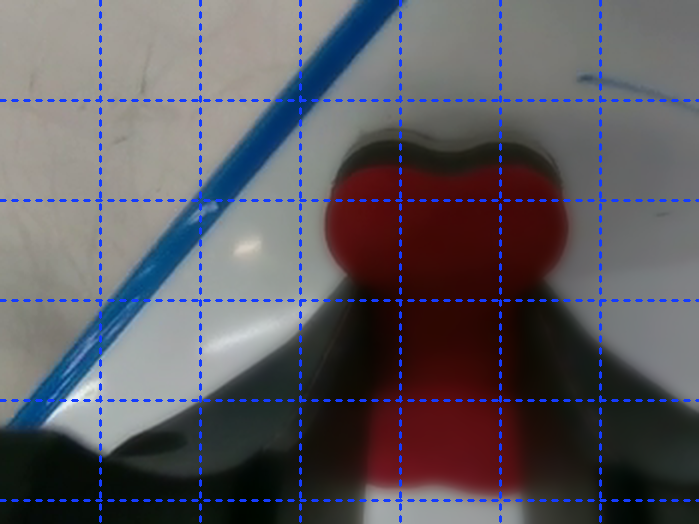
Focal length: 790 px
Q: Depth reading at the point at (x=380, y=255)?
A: 13.6 centimeters.
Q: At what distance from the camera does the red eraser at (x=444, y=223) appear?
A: 13.1 centimeters.
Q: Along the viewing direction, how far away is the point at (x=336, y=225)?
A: 13.5 centimeters.
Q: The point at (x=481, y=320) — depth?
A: 13.7 centimeters.
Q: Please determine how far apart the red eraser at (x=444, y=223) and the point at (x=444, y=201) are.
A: 0.4 centimeters.
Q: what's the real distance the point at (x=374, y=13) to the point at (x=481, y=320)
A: 20.0 centimeters.
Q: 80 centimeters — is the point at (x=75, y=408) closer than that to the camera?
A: Yes.
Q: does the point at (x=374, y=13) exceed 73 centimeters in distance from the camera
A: No.
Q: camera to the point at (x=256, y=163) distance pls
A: 33.7 centimeters.
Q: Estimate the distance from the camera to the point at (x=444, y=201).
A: 13.0 centimeters.
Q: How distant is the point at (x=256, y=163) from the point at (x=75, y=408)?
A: 15.5 centimeters.
